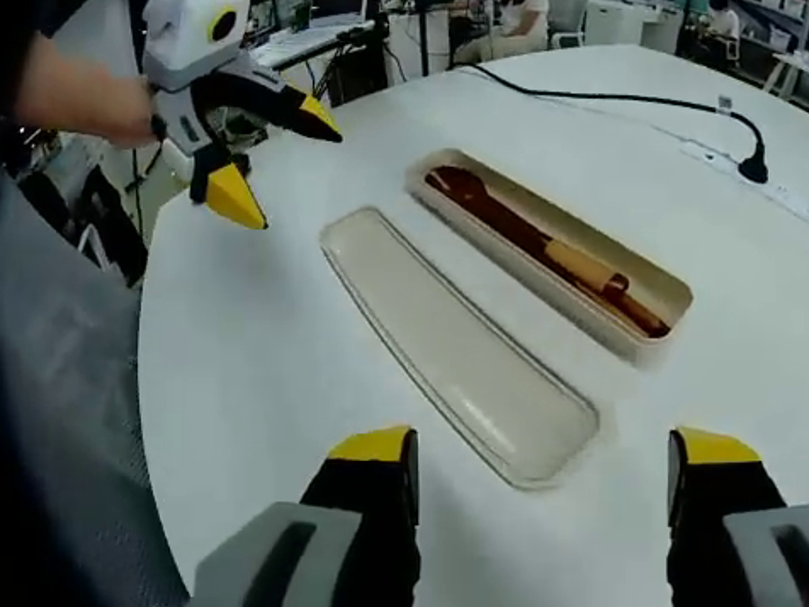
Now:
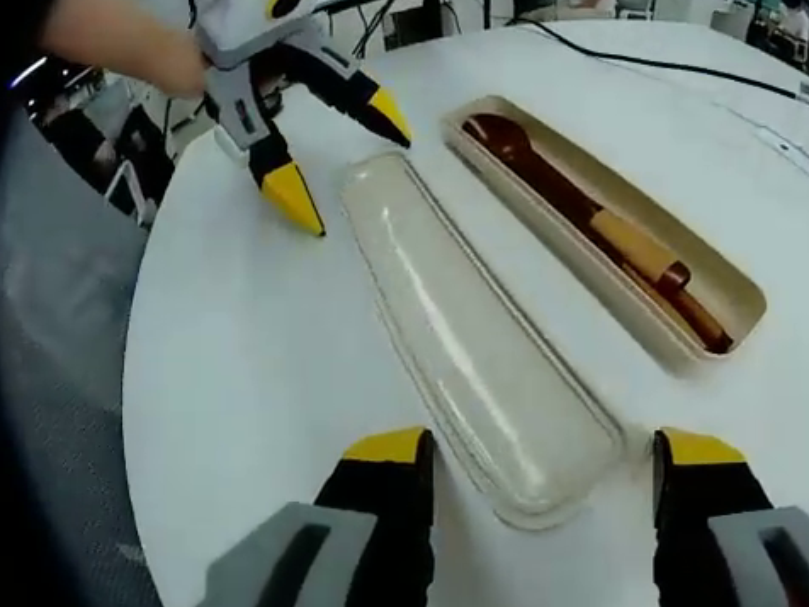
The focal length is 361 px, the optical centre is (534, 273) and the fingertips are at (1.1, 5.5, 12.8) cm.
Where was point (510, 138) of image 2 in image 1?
[469, 187]
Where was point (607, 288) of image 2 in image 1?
[563, 301]
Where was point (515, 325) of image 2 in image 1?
[495, 338]
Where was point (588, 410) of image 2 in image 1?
[564, 394]
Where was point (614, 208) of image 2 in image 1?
[561, 237]
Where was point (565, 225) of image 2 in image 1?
[522, 255]
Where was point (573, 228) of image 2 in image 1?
[529, 257]
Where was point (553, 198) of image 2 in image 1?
[510, 234]
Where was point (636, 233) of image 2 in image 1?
[581, 256]
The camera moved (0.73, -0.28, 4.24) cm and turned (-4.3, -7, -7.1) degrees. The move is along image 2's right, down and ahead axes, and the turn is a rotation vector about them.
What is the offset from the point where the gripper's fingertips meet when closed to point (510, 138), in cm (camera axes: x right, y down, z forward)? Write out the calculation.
Match in image 1: (469, 187)
Lens distortion: too large to triangulate
Depth ~ 22.1 cm
Right of the camera ~ -1.5 cm
Down from the camera ~ -8.7 cm
From the fingertips = (right, down, depth) - fingertips = (-1.5, -8.7, 22.1) - (1.1, 5.5, 12.8) = (-2.6, -14.2, 9.3) cm
Would the fingertips close on that exact spot? no
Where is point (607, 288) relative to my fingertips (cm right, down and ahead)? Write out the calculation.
Match in image 1: (563, 301)
Lens distortion: small
Without the rotation = (563, 301) rotated by (4.3, 7, 7.1) degrees = (606, 280)
Shift in y = 280 - 288 = -8 px, too small to triangulate
Depth ~ 16.0 cm
Right of the camera = (x - centre x) * depth / focal length = (607 - 534) * 16.0 / 361 = 3.2 cm
Down from the camera = (y - centre y) * depth / focal length = (288 - 273) * 16.0 / 361 = 0.7 cm
From the fingertips = (right, down, depth) - fingertips = (3.2, 0.7, 16.0) - (1.1, 5.5, 12.8) = (2.1, -4.8, 3.2) cm
Would the fingertips close on that exact spot? no
